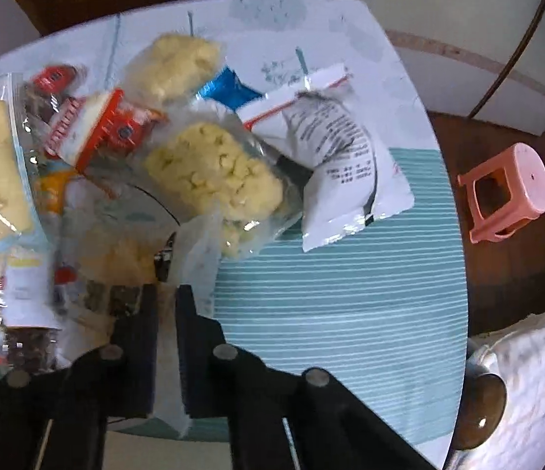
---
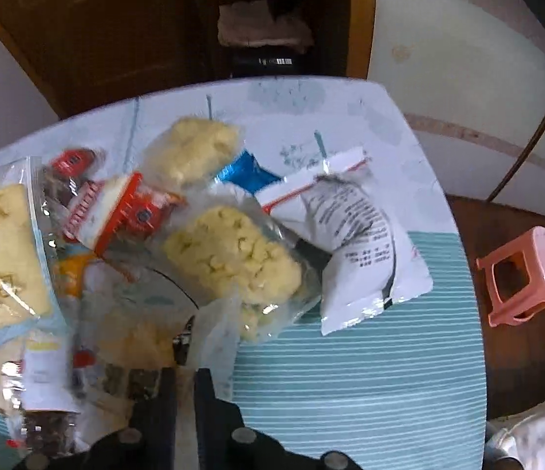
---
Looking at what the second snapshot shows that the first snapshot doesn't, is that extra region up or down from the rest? up
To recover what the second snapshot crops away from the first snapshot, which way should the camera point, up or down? down
